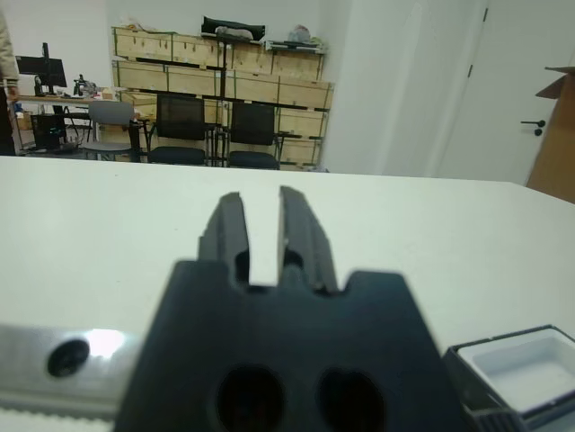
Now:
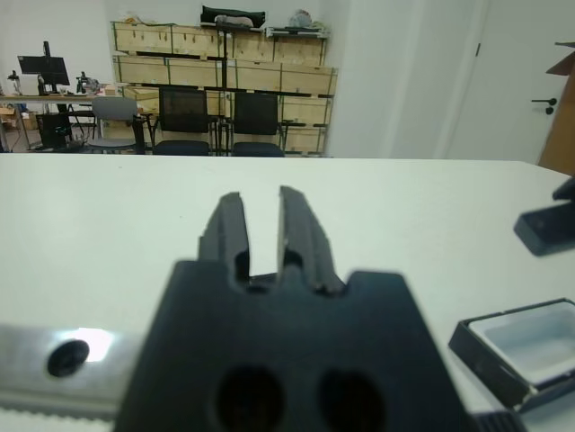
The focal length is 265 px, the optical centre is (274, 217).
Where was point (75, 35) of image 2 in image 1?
[75, 38]
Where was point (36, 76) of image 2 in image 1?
[33, 77]
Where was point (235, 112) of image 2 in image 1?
[232, 121]
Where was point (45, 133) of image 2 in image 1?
[39, 134]
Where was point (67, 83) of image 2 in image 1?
[65, 85]
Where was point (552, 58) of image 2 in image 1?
[541, 83]
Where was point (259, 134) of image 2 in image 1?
[255, 144]
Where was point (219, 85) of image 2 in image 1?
[217, 94]
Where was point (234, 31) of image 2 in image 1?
[234, 43]
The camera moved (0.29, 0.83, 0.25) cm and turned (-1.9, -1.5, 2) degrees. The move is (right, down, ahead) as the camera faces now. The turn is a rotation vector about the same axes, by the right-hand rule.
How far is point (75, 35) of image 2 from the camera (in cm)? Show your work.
Same point in image 1: (75, 38)
Lens distortion: small
Without the rotation = (75, 38) rotated by (1.9, 1.5, -2) degrees = (75, 36)
Shift in y = 36 - 35 = 1 px, too small to triangulate
Depth ~ 291.9 cm
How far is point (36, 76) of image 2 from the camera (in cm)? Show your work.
Same point in image 1: (33, 77)
Lens distortion: too large to triangulate
Depth ~ 293.5 cm
